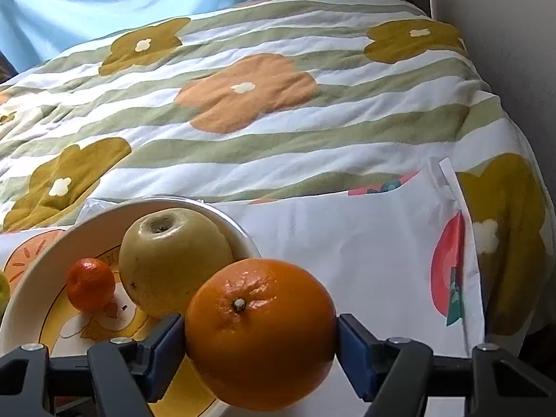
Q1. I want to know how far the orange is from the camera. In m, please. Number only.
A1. 0.113

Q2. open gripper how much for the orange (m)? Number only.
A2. 0.046

